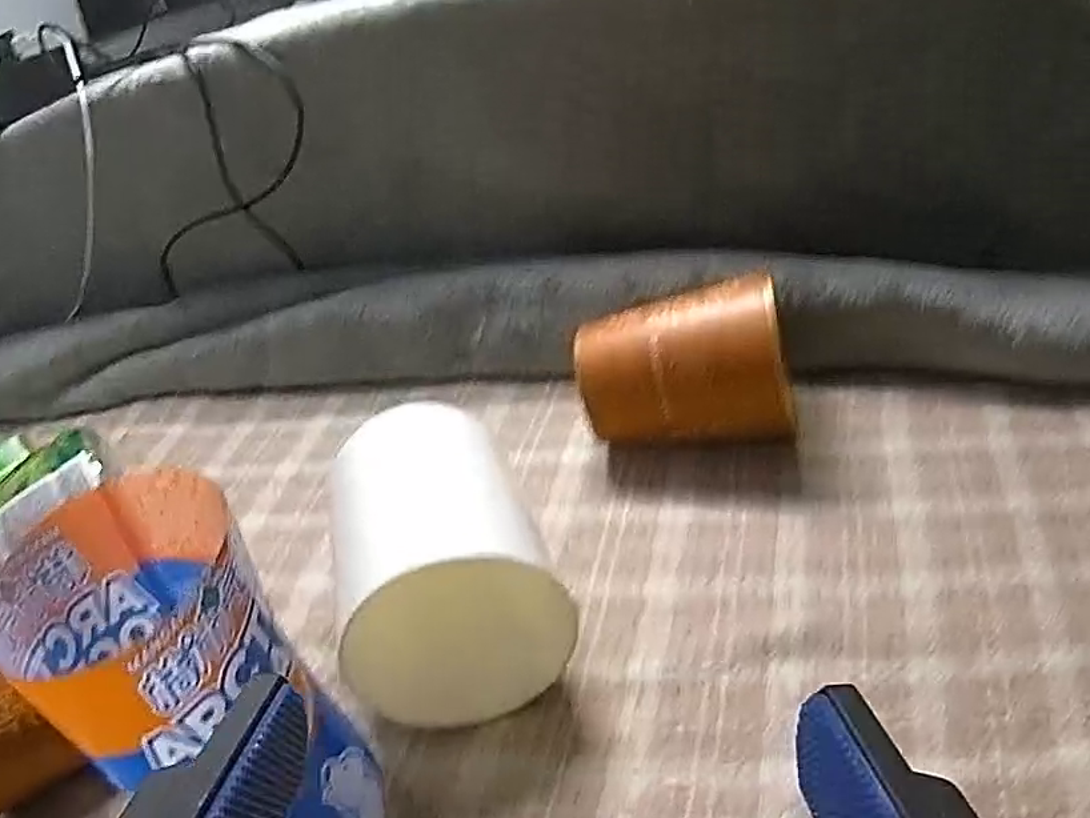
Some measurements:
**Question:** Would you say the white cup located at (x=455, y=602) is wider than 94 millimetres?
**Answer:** no

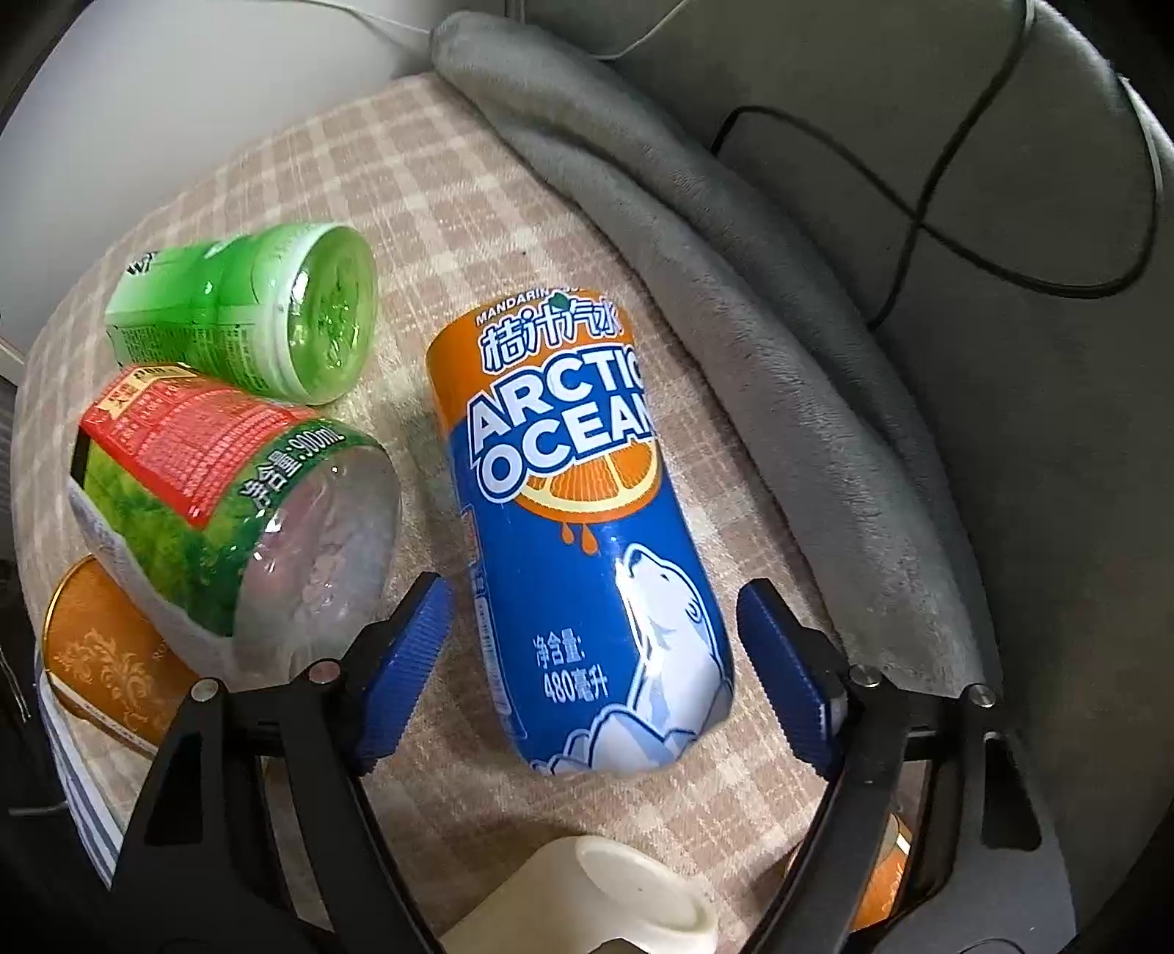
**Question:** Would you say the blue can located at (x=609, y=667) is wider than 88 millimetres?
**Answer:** no

